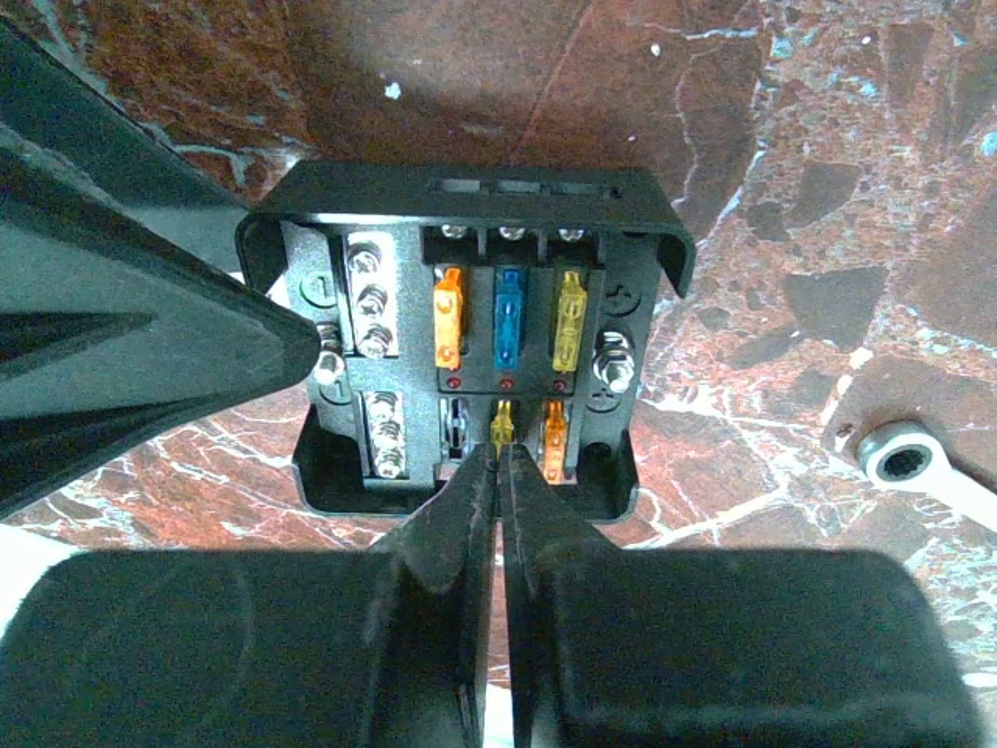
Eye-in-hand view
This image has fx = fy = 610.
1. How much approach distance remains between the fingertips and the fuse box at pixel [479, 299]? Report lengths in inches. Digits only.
0.6
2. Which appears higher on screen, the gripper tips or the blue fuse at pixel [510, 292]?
the blue fuse at pixel [510, 292]
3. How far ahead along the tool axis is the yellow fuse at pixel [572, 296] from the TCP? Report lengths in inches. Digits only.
0.3
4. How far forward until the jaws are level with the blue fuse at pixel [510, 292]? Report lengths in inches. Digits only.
0.4
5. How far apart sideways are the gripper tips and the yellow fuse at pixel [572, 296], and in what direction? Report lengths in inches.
right by 0.8
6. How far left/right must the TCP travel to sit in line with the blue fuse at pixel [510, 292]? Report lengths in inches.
right by 0.3
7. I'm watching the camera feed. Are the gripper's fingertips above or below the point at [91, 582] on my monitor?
above
